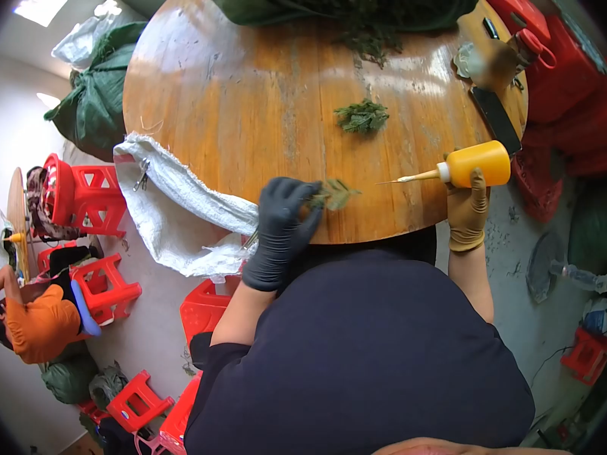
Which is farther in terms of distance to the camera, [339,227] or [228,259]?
[228,259]

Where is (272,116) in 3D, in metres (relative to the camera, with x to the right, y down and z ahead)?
(-0.055, -0.201, 0.388)

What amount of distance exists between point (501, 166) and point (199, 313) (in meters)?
0.879

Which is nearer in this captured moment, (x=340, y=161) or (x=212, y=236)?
(x=340, y=161)

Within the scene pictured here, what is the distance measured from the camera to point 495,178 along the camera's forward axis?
0.801 ft

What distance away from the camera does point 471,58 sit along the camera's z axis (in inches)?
12.04

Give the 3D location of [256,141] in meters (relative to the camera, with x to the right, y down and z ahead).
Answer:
(-0.083, -0.153, 0.394)

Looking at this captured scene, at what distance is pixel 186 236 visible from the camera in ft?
2.097

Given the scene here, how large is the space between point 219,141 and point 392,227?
0.350 m

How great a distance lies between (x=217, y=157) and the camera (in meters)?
0.406

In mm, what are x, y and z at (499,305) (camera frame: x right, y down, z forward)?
(1373, 551, 1133)

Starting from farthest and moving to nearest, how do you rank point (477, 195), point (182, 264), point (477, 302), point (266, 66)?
1. point (182, 264)
2. point (266, 66)
3. point (477, 302)
4. point (477, 195)

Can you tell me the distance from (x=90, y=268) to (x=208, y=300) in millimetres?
1335

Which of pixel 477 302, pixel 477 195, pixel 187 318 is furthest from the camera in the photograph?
pixel 187 318

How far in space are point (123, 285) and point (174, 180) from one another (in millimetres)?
1336

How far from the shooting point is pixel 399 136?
1.191 feet

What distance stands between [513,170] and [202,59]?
147.8 cm

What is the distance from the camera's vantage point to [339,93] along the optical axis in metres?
0.367

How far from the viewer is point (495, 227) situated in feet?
3.269

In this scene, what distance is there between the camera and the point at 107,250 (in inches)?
54.87

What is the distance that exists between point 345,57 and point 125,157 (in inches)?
21.71

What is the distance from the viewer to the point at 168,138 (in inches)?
16.58

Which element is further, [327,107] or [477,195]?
[327,107]
